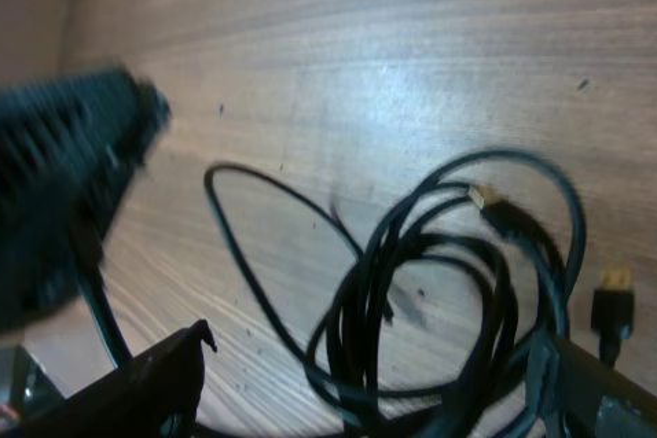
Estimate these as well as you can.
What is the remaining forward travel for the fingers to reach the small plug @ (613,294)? 124 mm
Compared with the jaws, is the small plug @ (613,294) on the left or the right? right
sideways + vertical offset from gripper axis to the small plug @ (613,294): 130 mm right, 80 mm down
